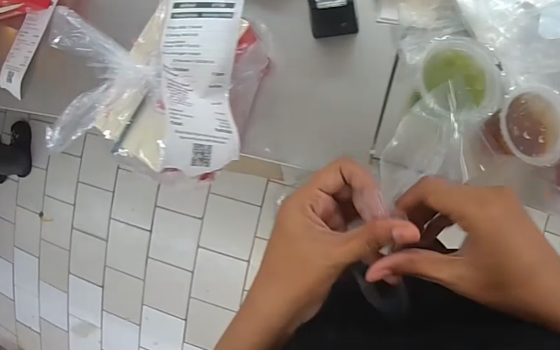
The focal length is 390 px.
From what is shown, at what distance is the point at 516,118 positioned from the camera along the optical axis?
0.361 meters

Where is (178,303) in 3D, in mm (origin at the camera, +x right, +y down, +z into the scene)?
(-421, 494, 1468)

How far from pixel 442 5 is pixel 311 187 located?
0.359 meters

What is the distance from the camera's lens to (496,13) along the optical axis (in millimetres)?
429

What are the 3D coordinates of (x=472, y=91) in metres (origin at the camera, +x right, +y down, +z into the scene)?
(0.194, -0.092, 0.366)

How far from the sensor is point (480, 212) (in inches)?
8.12

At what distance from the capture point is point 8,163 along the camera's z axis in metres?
1.639

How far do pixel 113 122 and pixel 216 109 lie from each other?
12.2 centimetres

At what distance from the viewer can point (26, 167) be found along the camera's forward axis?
1610 millimetres

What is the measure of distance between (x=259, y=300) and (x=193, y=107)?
0.193m

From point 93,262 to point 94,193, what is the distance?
29.9cm

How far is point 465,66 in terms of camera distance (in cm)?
36.4

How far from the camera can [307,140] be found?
0.495 metres

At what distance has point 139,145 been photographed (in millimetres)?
401

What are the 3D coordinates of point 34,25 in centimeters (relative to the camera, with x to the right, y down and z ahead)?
(-45.8, -28.3, 57.5)

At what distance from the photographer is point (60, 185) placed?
1.573m
